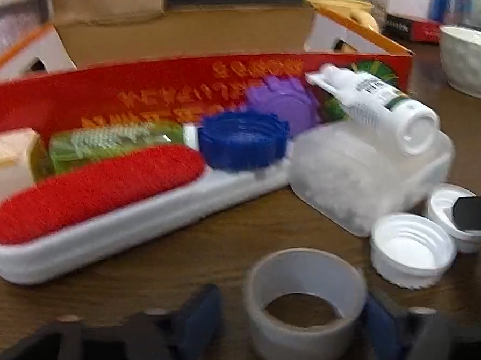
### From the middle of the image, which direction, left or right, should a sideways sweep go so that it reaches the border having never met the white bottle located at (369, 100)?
left

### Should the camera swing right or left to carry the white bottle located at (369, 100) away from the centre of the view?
left

